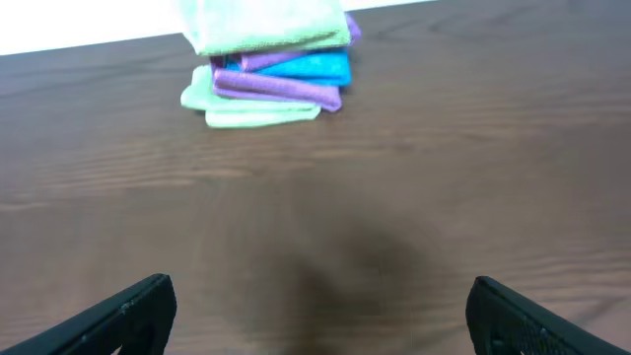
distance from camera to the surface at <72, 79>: 48 cm
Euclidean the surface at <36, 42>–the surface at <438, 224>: 70 cm
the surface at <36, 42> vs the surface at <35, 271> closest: The surface at <35, 271>
